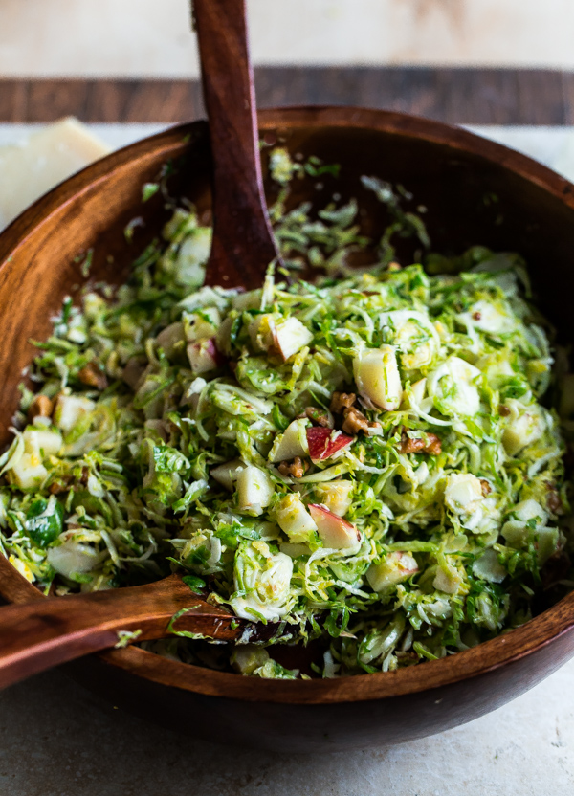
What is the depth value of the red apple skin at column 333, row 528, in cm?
Approximately 37.8 centimeters.
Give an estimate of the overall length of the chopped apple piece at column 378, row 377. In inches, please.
0.8 inches.
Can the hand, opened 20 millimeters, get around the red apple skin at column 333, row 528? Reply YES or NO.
YES
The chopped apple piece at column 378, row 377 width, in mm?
Somewhere near 13 millimeters.
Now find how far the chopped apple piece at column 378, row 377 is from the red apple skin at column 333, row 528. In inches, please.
2.0 inches
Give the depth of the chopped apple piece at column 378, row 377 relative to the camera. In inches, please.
It's about 15.4 inches away.
